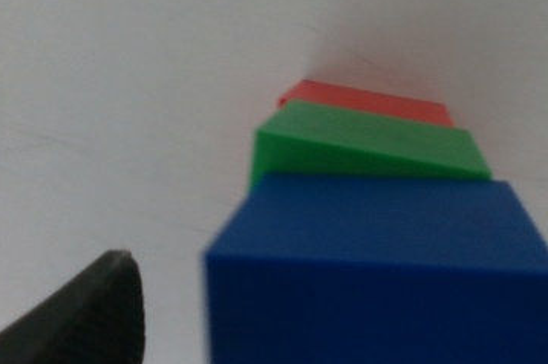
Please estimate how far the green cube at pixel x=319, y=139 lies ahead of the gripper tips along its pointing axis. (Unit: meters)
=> 0.049
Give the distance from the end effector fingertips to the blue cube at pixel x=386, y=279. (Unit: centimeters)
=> 1.3
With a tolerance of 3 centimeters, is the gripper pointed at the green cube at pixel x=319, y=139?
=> yes
